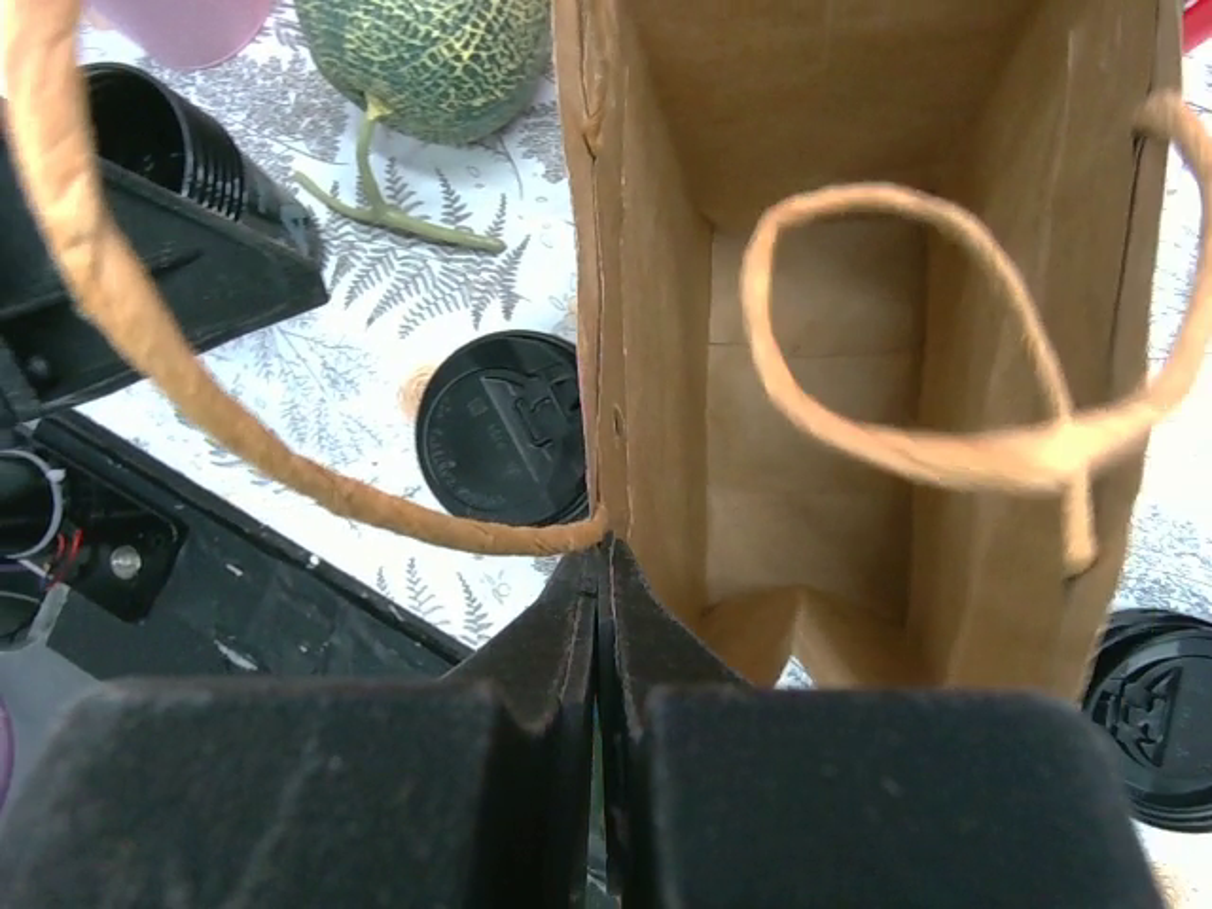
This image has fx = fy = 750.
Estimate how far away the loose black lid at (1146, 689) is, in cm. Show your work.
Actual size ≈ 9.4 cm
Edge pixels: (1146, 608), (1146, 822)
Size in pixels = 822 - 608 = 214 px
Distance = focal length · actual size / size in pixels = 750 · 9.4 / 214 = 32.9 cm
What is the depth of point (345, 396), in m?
0.430
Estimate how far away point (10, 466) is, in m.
0.428
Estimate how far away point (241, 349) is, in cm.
44.2
